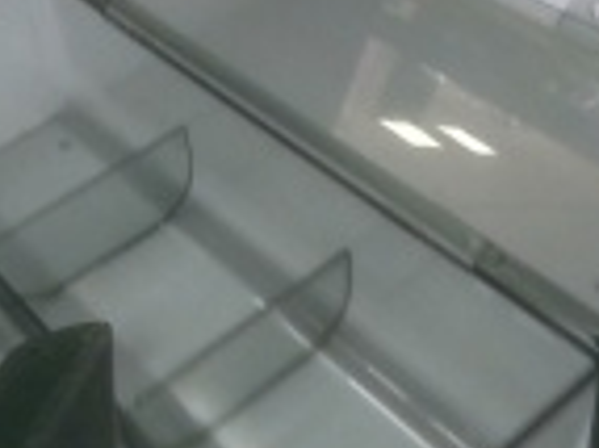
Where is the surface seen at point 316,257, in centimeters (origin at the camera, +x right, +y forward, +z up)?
(0.4, 22.8, -0.9)

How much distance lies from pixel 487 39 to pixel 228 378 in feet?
0.48

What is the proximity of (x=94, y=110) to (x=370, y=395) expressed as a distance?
125mm

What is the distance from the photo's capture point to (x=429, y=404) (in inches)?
7.82

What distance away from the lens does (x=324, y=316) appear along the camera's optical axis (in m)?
0.21

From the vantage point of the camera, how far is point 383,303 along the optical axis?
21.7 centimetres

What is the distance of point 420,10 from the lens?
0.30 metres

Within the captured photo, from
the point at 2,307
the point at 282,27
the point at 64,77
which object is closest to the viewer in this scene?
the point at 2,307

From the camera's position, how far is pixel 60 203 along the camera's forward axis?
0.714 ft

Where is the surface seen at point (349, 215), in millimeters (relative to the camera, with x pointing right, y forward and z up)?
(10, 192, 1)

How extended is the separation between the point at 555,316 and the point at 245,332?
0.06 metres

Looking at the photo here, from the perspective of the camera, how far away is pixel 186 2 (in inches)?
11.18

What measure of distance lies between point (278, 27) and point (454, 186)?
86 mm

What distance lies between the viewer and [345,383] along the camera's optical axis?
0.670 ft

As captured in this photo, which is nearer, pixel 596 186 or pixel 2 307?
pixel 2 307

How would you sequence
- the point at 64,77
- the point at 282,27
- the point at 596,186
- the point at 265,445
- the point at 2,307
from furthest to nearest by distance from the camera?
the point at 282,27 → the point at 64,77 → the point at 596,186 → the point at 2,307 → the point at 265,445

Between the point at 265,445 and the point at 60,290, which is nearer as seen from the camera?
the point at 265,445

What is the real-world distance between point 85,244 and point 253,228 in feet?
0.14

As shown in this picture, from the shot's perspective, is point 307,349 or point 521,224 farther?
point 521,224

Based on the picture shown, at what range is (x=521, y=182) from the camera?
0.804 feet

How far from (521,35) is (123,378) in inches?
6.39

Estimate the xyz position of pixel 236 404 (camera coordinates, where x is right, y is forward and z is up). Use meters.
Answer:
(-0.014, 0.202, -0.041)

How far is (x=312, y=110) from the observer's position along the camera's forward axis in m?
0.27
